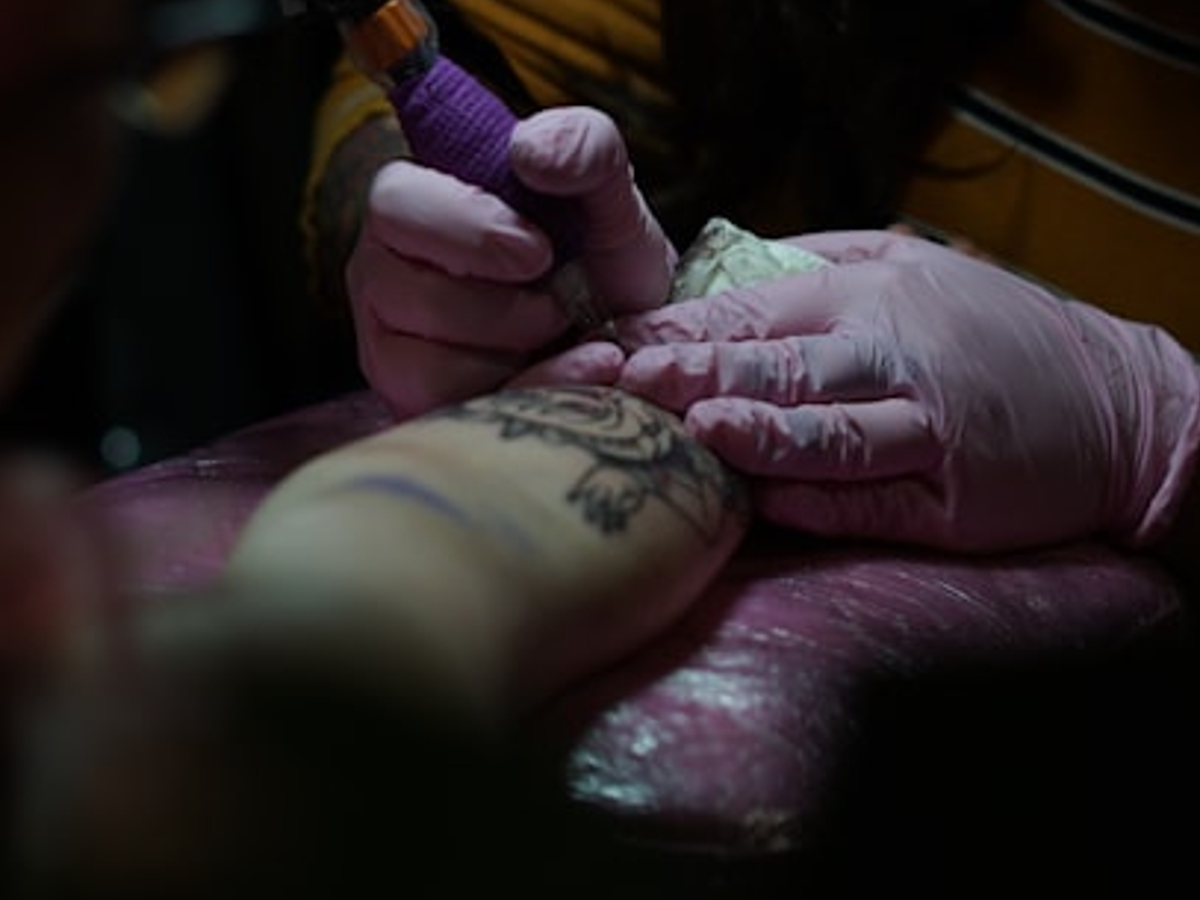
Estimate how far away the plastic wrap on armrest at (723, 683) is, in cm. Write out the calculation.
Opposite edges: (136, 469), (1098, 663)
Physical size: about 35.3 cm
Size in the image = sqrt((1098 - 136)^2 + (663 - 469)^2) = 981 px
Focal length: about 3060 px
Distance from the camera = focal length * physical size / size in the image = 3060 * 35.3 / 981 = 110.1 cm
